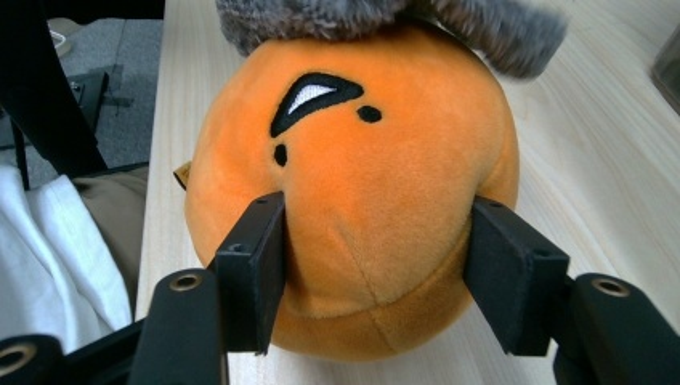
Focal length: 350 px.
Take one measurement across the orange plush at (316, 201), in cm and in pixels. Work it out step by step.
True size ≈ 9.8 cm
Opposite edges: (187, 216), (517, 178)
Size in pixels = √((517 − 187)² + (216 − 178)²) = 332 px
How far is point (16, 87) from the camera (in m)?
0.348
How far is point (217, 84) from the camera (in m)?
0.249
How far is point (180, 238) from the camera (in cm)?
18.4
